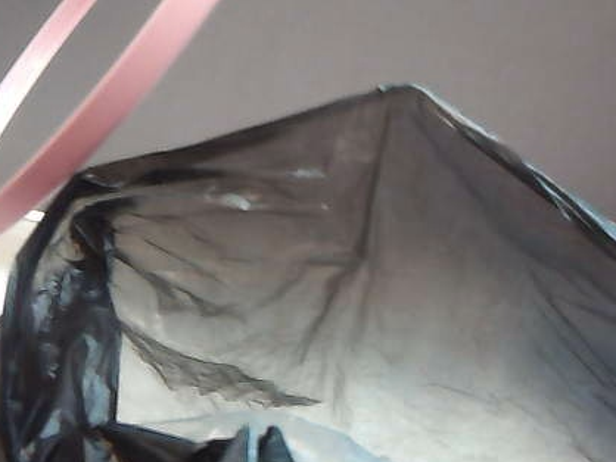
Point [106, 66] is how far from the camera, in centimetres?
The camera is 66.1 centimetres from point [106, 66].
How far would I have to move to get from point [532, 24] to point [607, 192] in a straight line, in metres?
Just about 0.161 metres.
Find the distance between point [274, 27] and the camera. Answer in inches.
23.1 inches, roughly.
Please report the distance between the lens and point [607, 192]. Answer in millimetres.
Its depth is about 573 millimetres.
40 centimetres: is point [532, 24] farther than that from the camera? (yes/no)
Yes
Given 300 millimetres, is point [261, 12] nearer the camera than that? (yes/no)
No
